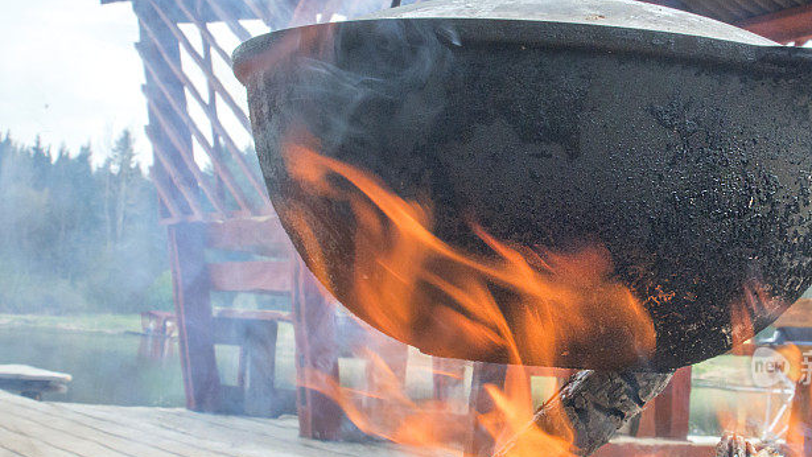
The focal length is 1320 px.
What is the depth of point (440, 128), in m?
0.686
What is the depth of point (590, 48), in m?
0.664
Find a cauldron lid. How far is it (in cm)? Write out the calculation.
Location: (572, 16)
Opposite edges: (354, 20), (774, 44)
Size in the image = sqrt((774 - 354)^2 + (44 - 20)^2) = 421 px
Real size ≈ 23.5 cm
Depth = focal length * real size / size in the image = 1320 * 23.5 / 421 = 73.7 cm
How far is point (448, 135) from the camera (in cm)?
68.6
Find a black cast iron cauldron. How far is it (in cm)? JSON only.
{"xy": [578, 151], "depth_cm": 68.0}
